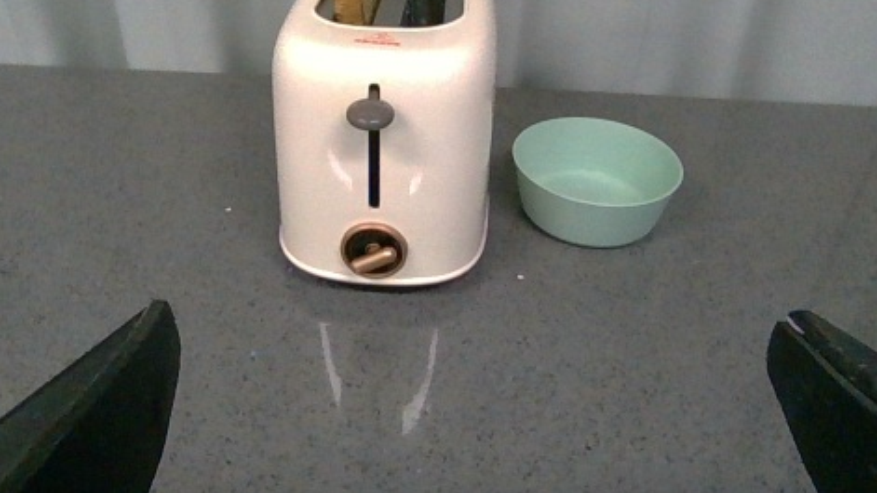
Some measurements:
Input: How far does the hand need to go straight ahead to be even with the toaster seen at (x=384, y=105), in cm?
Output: Approx. 27.0 cm
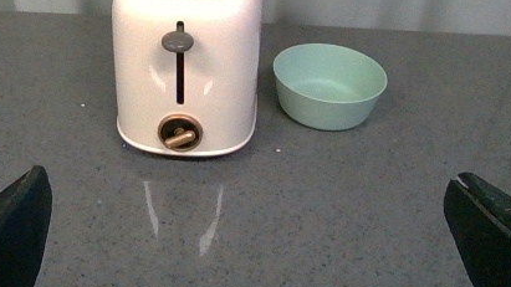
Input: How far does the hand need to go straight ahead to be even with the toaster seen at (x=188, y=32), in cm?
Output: Approx. 27.5 cm
